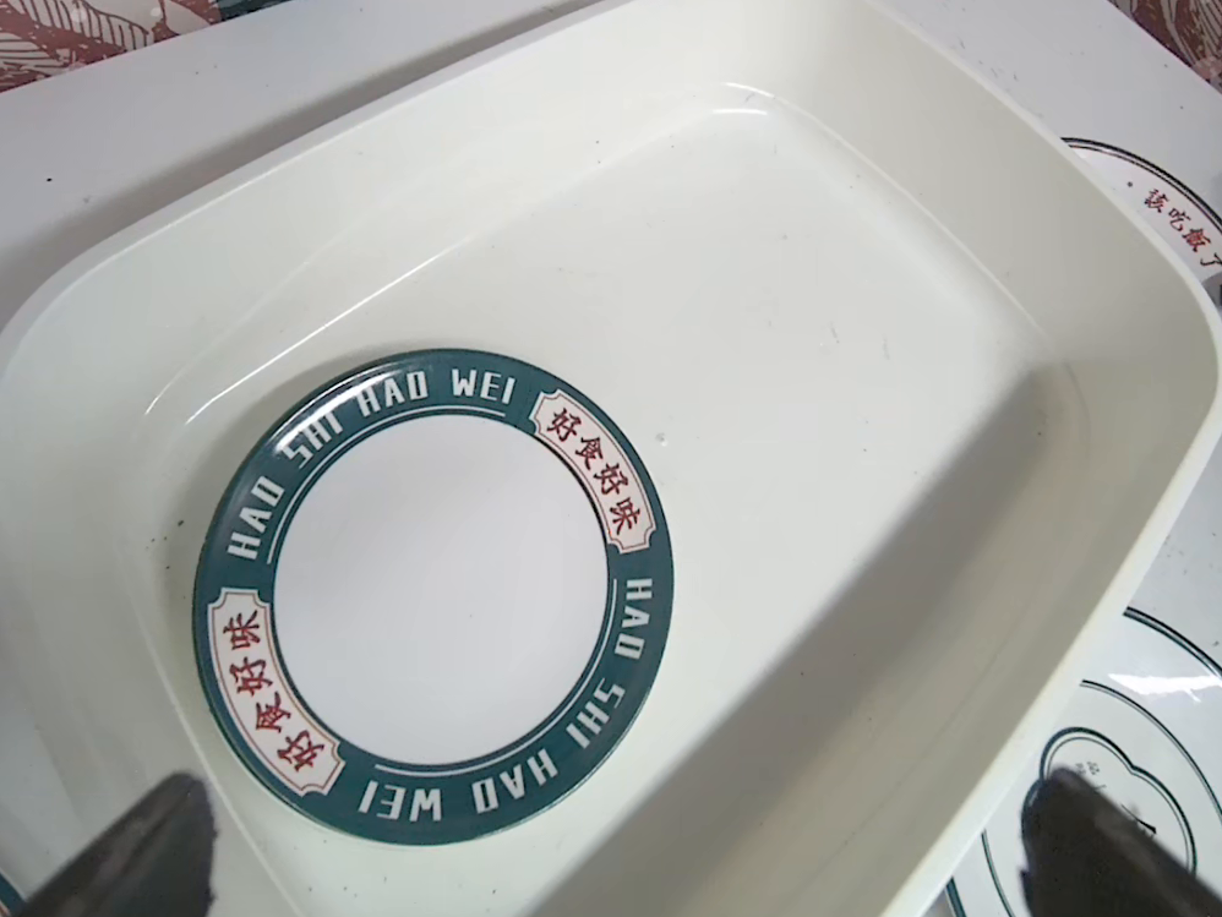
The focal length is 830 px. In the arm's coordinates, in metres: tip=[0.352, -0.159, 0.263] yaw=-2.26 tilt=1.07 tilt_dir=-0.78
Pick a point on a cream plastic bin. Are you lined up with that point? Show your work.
Cream plastic bin: at (846, 258)
Going straight down, the gripper lands at: (496, 898)
Gap right in the picture ≈ 0.178 m
Gap up in the picture ≈ 0.287 m
Picture right, in the arm's axes = (cos(yaw), sin(yaw)) = (cos(-2.26), sin(-2.26)) = (-0.636, -0.772)
Picture up, in the arm's axes = (-sin(yaw), cos(yaw)) = (0.772, -0.636)
Move = gap right × picture right + gap up × picture up = 0.178 × (-0.636, -0.772) + 0.287 × (0.772, -0.636) = (0.108, -0.320) m
Target = tip + move = (0.352, -0.159) + (0.108, -0.320) = (0.460, -0.479) m
Length of the move = √(0.108² + (-0.320)²) = 0.338 m
Lined up (within 0.02 m)? 0.338 ≥ 0.02, so no
